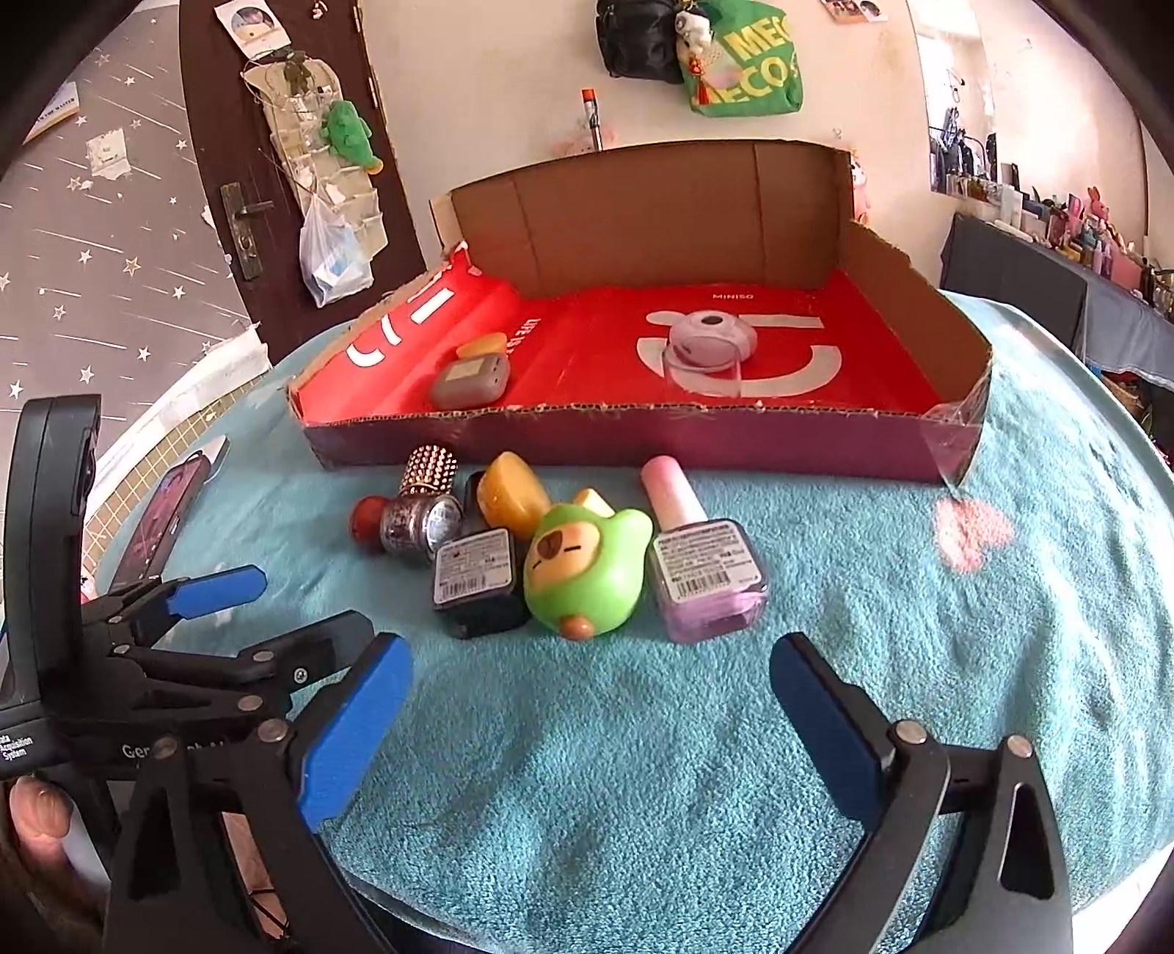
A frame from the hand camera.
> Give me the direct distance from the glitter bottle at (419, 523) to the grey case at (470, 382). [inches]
4.6
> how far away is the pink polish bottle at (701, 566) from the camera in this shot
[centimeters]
13.7
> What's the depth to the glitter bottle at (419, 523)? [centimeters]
17.2
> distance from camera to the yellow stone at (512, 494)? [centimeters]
16.7
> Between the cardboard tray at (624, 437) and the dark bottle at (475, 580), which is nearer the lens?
dark bottle
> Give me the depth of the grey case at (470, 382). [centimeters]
25.6
